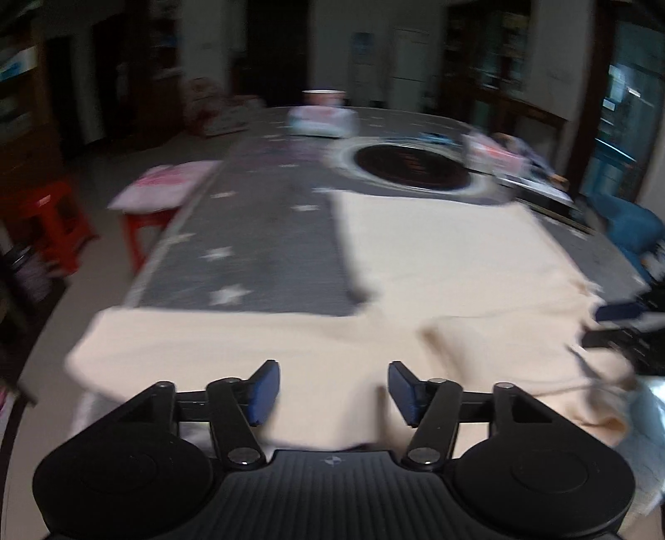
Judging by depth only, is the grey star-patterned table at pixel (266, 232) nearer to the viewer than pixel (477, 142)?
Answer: Yes
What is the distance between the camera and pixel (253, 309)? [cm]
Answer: 23.7
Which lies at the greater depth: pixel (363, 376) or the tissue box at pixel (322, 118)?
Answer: tissue box at pixel (322, 118)
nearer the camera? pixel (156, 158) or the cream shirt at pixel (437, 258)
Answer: cream shirt at pixel (437, 258)
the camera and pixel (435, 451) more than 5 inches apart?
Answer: No
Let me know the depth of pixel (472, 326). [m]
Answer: 0.217
